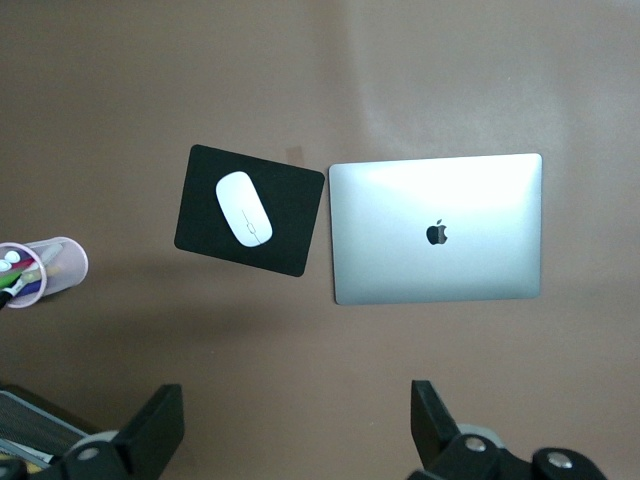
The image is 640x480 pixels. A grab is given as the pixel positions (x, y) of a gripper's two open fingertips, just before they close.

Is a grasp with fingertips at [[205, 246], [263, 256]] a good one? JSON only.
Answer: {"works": false, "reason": "misses"}

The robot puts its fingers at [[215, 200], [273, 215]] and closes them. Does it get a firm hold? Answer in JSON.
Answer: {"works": true}

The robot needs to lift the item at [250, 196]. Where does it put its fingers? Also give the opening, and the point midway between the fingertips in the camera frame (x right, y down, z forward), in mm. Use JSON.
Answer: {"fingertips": [[222, 219], [268, 199]], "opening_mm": 76, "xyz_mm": [-117, -52, 582]}

